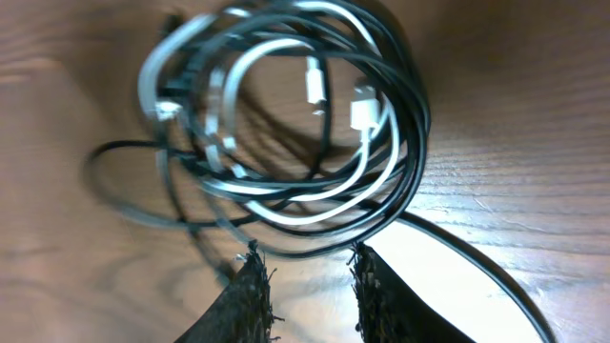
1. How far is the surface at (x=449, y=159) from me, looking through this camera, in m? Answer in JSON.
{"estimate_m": 0.158}
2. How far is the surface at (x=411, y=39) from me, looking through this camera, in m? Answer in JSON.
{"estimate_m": 0.155}
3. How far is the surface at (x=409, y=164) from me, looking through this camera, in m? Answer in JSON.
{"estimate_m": 0.161}
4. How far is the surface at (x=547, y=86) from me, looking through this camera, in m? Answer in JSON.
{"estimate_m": 0.135}
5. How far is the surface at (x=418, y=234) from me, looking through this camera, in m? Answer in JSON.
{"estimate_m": 0.171}
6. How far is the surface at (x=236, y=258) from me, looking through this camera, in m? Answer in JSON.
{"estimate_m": 0.232}
